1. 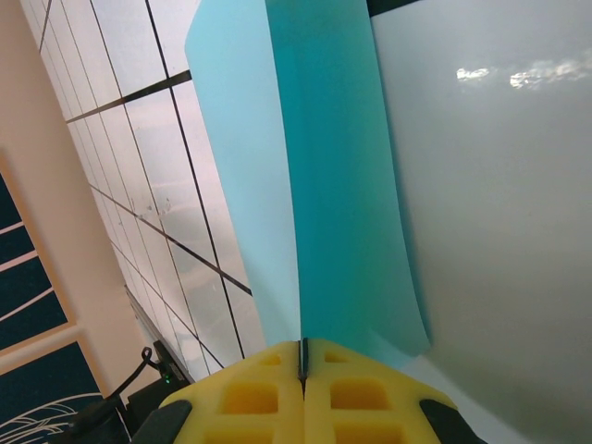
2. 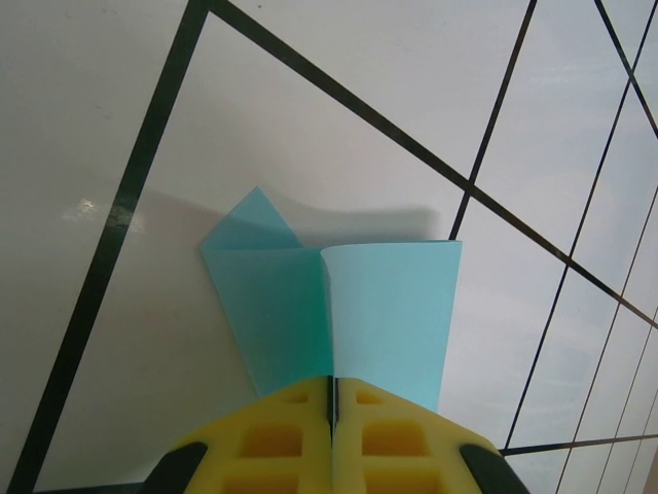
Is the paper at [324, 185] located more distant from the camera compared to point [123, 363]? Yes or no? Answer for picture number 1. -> no
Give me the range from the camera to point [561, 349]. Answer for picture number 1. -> approx. 0.064 m
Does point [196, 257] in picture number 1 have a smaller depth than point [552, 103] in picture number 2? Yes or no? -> no
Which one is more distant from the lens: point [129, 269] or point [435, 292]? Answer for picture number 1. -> point [129, 269]
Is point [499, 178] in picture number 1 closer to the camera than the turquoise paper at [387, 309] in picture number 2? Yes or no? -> yes
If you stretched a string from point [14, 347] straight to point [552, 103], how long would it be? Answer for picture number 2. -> approx. 0.187 m
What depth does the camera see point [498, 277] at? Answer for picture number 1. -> approx. 0.070 m
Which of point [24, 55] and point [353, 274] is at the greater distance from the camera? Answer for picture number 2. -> point [353, 274]
